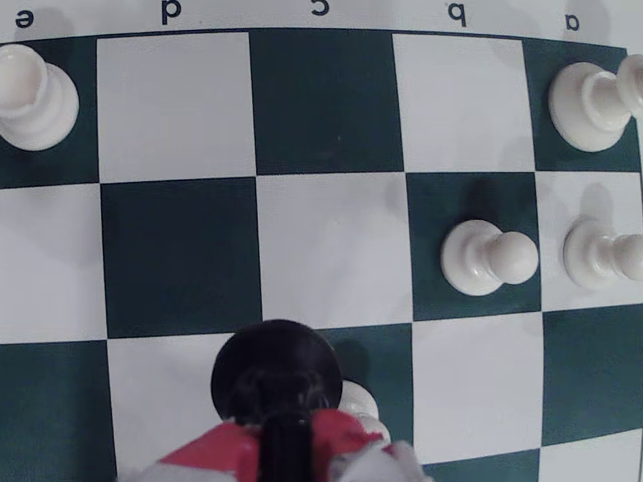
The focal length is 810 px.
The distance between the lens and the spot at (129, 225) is 0.188 m.
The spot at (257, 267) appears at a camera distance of 0.194 m.
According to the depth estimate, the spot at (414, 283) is 0.201 m from the camera.
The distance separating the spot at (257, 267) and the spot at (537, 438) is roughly 0.090 m.
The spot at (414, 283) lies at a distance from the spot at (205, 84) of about 0.071 m.
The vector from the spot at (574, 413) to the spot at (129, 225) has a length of 0.129 m.
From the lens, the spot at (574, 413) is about 0.209 m away.
